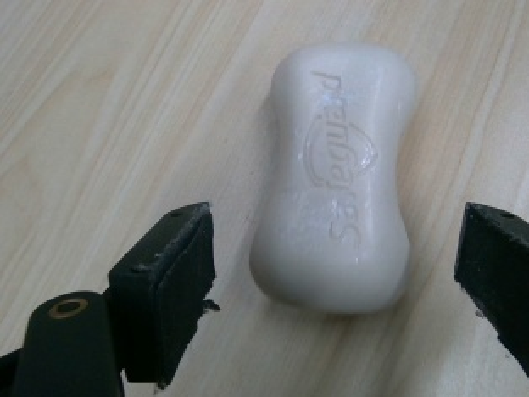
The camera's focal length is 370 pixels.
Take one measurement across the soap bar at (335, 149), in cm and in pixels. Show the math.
Real span ≈ 8.8 cm
Edge pixels: (326, 310), (342, 43)
Apparent span = √((342 − 326)² + (310 − 43)²) = 267 px
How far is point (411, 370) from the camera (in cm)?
12.6
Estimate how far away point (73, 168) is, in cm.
15.7
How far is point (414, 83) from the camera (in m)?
0.13
